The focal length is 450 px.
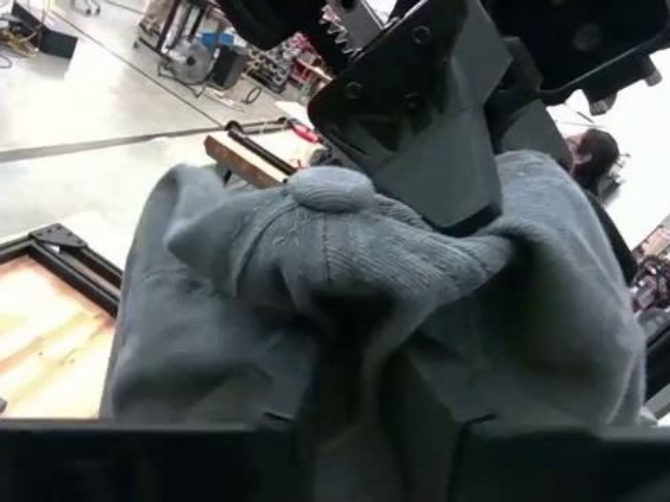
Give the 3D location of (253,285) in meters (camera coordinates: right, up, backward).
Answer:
(-0.017, -0.007, -0.091)

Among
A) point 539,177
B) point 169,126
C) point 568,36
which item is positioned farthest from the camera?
point 169,126

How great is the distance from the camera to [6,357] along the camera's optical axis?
504 mm

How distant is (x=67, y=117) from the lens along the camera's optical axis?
10.424 ft

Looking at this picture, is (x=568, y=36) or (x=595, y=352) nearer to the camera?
(x=595, y=352)

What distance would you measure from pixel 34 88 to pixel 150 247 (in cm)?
402.9

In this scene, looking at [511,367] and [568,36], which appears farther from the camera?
[568,36]

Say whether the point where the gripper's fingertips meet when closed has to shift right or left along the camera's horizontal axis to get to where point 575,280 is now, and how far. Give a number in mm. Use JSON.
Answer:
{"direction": "right", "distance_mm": 46}

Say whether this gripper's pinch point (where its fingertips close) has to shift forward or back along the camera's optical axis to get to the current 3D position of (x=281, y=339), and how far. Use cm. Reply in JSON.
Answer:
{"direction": "back", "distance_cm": 2.7}

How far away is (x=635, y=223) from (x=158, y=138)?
4788 millimetres

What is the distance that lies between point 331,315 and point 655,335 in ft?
1.910

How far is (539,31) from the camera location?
16.4cm

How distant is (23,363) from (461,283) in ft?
1.955

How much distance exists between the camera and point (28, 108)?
296.6 cm

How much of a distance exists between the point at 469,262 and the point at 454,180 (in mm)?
31

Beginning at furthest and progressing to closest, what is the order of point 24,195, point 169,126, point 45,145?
point 169,126 > point 45,145 > point 24,195

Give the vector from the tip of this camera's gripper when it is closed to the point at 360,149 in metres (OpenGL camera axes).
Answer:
(0.006, 0.052, -0.037)

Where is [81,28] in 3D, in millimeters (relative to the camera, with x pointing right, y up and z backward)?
(-2749, 2417, -4686)

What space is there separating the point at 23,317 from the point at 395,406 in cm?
64.6

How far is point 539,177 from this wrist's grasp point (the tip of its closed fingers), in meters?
0.062

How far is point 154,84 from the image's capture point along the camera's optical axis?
490.1 cm

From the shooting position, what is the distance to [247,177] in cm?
168.7

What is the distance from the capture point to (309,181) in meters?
0.095

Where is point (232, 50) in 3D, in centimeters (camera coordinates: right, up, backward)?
(-124.2, 241.1, -536.3)

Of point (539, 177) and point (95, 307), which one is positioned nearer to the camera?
point (539, 177)

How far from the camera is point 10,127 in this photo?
2.656 metres

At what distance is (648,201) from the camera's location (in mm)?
4762
